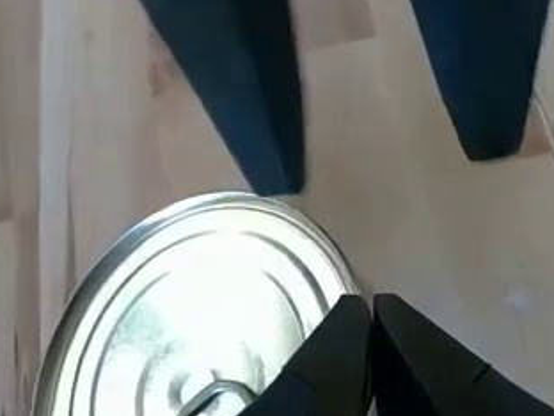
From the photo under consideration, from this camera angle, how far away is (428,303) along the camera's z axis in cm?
16.9

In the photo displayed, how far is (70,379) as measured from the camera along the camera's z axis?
0.17 m

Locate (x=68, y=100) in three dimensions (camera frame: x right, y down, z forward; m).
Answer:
(-0.079, -0.041, 0.227)

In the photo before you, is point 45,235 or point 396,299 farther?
point 45,235

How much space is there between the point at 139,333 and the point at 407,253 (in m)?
0.09

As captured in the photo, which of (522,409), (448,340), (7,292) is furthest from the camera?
(7,292)

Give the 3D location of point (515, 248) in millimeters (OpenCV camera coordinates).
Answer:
(73, 12, 171)

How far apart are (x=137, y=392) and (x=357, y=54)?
0.14 m

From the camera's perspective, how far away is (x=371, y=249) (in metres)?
0.18

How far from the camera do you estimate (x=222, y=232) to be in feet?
0.60

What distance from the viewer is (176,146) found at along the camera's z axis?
0.686 feet

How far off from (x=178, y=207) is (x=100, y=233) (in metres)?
0.03

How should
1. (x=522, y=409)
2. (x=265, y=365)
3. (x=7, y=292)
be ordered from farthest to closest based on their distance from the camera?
(x=7, y=292) → (x=265, y=365) → (x=522, y=409)

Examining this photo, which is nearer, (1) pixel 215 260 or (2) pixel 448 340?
(2) pixel 448 340

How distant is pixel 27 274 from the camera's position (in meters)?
0.20

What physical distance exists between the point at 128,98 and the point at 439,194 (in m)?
0.12

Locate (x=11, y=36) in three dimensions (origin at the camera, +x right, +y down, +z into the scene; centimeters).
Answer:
(-10.9, -7.0, 24.7)

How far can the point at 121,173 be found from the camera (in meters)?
0.21

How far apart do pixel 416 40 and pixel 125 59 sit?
0.11 metres

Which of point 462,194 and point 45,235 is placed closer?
point 462,194

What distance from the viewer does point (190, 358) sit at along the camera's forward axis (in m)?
0.17

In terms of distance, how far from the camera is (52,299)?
0.19m

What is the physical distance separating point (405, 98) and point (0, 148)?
0.15 meters
